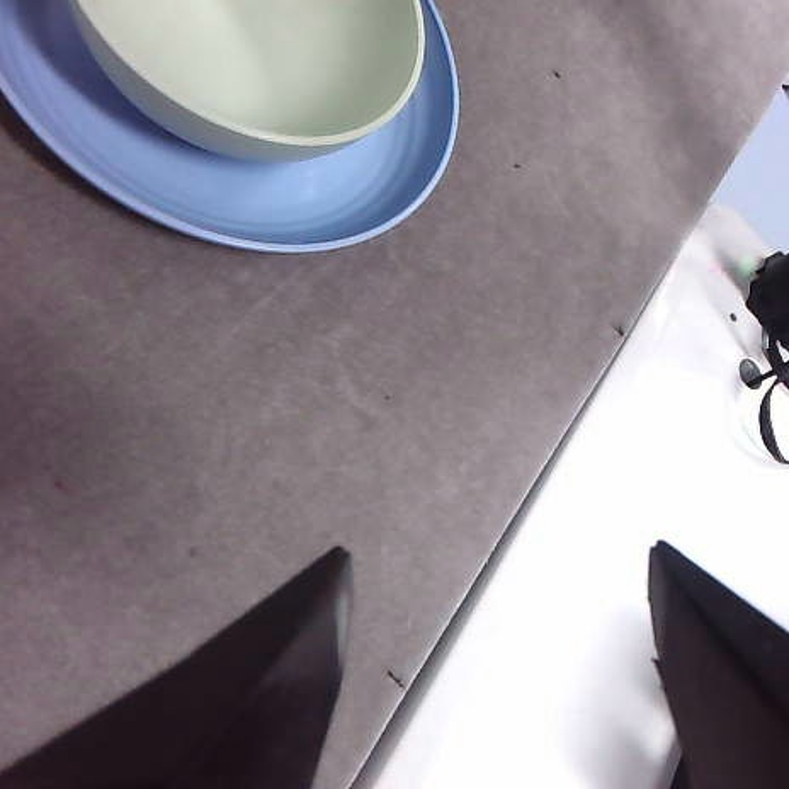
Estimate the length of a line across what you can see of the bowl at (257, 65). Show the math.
Real size ≈ 12.4 cm
Opposite edges: (101, 66), (420, 66)
Apparent size = 420 − 101 = 319 px
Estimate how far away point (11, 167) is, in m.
0.28
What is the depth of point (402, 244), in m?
0.37
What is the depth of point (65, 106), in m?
0.28
